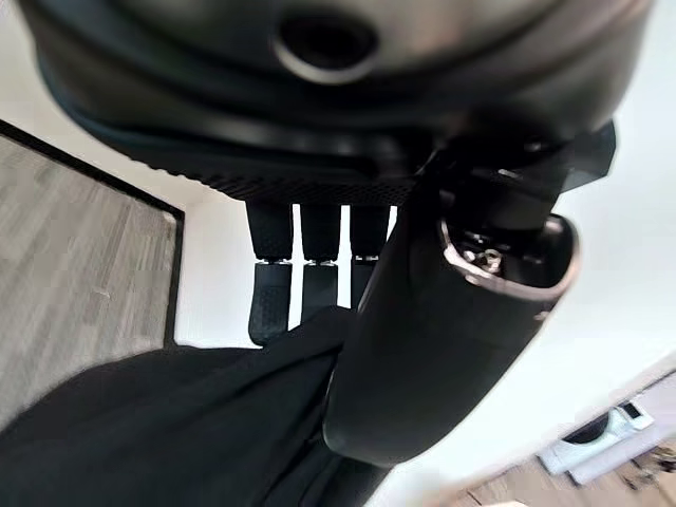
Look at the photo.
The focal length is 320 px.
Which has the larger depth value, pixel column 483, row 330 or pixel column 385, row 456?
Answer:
Pixel column 385, row 456
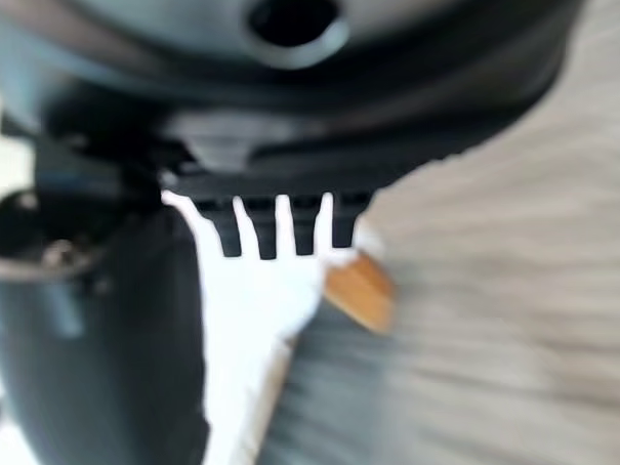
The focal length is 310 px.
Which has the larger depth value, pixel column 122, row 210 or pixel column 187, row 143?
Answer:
Pixel column 122, row 210
